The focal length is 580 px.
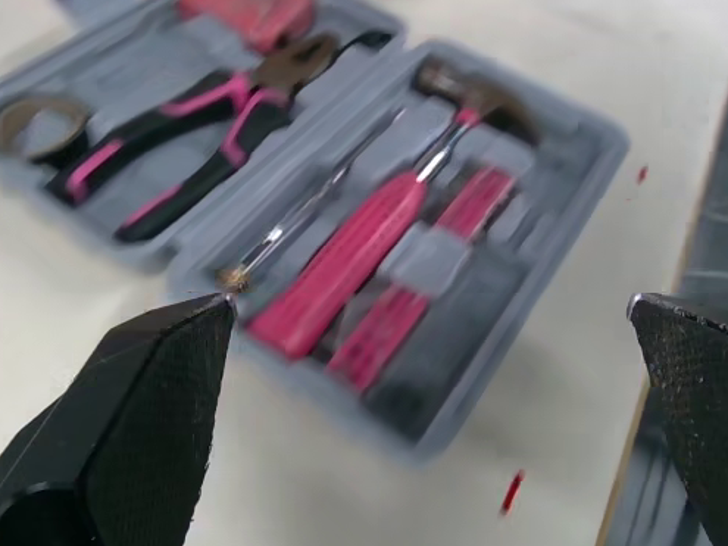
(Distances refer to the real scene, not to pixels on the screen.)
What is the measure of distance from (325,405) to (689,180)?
231mm

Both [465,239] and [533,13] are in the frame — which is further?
[533,13]

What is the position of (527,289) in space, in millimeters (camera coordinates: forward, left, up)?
(227, -65, -6)

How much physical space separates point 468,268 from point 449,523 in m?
0.097

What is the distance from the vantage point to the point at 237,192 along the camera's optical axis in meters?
0.240

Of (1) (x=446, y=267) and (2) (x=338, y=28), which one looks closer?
(1) (x=446, y=267)

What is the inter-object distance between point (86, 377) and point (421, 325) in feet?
0.542

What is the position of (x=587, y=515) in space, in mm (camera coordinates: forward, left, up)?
(202, -80, -86)

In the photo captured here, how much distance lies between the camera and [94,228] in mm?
227

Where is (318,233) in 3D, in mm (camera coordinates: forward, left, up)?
(242, 18, 17)

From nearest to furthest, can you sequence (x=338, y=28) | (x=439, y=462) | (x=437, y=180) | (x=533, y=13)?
(x=439, y=462) → (x=437, y=180) → (x=338, y=28) → (x=533, y=13)

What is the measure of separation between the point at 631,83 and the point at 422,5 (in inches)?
5.30

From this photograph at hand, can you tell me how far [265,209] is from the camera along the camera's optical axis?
238mm

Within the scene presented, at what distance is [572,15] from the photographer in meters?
0.365

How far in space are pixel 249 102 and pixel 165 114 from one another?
3.8cm

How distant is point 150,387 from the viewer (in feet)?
0.228

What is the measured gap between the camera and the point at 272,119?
0.877ft

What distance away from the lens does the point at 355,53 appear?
0.974 ft

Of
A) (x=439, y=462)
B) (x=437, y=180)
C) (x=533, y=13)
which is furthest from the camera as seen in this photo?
(x=533, y=13)

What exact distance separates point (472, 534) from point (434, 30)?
10.86 inches

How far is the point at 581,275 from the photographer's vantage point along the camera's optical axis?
25.7 cm

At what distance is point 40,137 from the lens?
0.836 ft

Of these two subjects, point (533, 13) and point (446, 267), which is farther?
point (533, 13)
